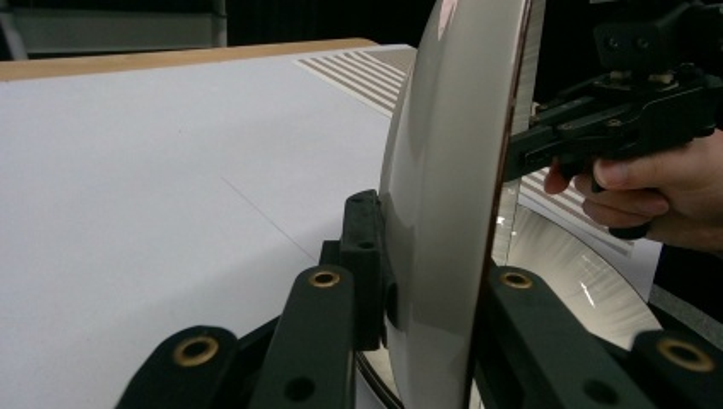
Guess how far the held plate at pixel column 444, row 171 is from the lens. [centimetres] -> 6.5 cm or so.
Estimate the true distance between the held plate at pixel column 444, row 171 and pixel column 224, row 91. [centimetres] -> Best guess: 38.8 cm.
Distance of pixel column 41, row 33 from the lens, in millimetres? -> The depth is 1264 mm.
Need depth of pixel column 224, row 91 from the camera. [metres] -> Maybe 0.398 m.
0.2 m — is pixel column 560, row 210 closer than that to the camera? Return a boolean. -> false
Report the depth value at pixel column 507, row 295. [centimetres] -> 7.0 cm from the camera.
